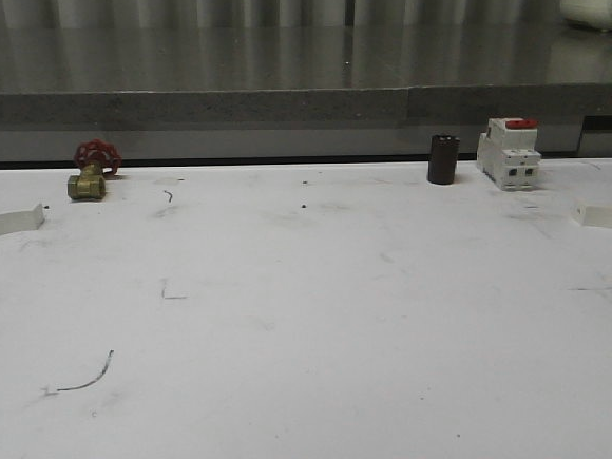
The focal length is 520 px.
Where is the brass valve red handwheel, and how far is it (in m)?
(93, 155), 0.602 m
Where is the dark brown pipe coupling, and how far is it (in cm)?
(443, 159), 57.7 cm
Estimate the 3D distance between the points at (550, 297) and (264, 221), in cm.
26.0
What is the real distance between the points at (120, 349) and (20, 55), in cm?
111.8
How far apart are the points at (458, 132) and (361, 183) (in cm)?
15.4
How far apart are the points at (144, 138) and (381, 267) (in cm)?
35.8
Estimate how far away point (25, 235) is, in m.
0.499
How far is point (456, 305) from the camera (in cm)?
39.1
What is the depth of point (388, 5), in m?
1.265
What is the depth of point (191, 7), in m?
1.260
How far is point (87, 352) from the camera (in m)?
0.349
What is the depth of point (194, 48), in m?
1.292
